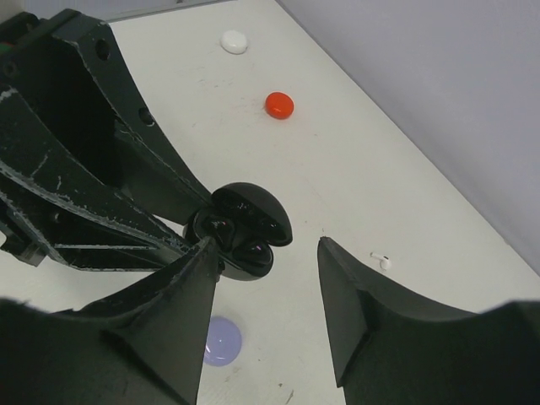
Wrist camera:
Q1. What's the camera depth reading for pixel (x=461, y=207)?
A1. 0.582 m

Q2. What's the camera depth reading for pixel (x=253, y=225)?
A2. 0.160 m

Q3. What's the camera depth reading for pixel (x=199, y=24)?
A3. 0.603 m

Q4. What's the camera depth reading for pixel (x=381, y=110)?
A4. 0.643 m

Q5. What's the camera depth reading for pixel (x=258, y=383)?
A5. 0.358 m

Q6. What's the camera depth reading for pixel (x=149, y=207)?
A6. 0.191 m

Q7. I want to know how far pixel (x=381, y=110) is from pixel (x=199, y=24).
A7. 0.383 m

